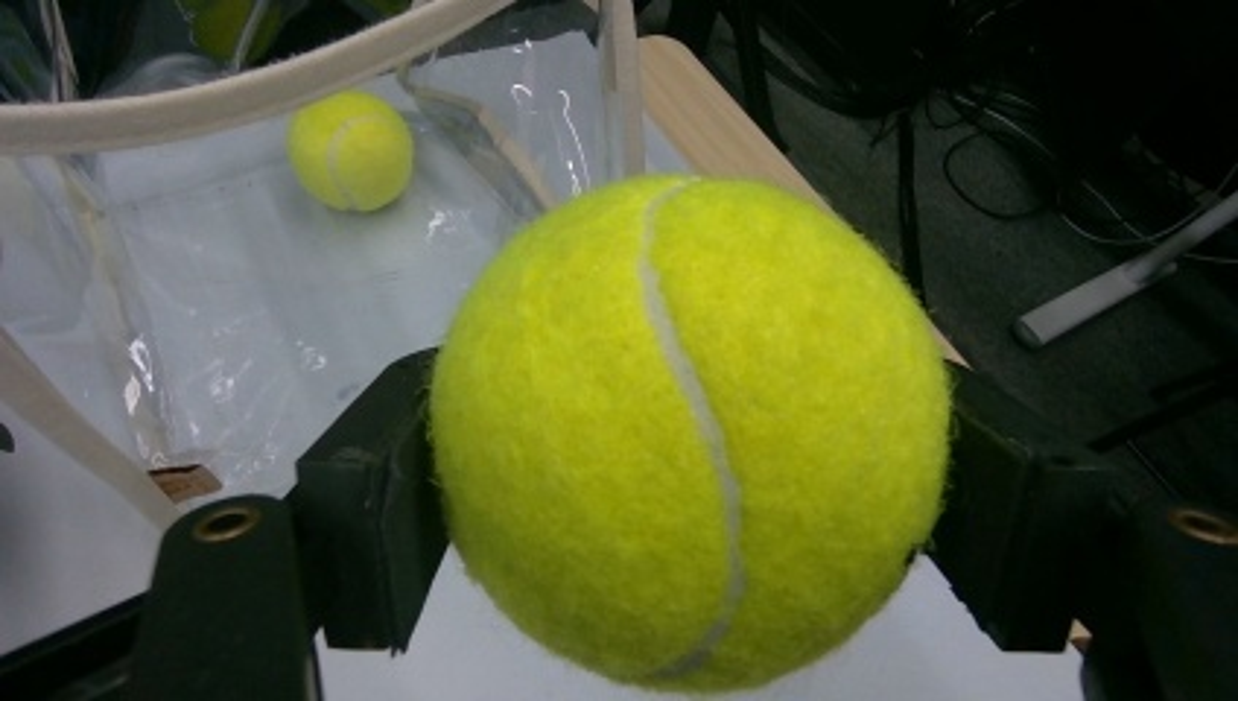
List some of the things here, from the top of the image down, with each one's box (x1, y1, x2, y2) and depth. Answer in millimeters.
clear plastic bag: [0, 3, 619, 499]; 338 mm
black cable: [762, 47, 891, 120]; 1528 mm
black cable: [896, 111, 926, 304]; 1379 mm
grey metal leg: [1013, 190, 1238, 348]; 1273 mm

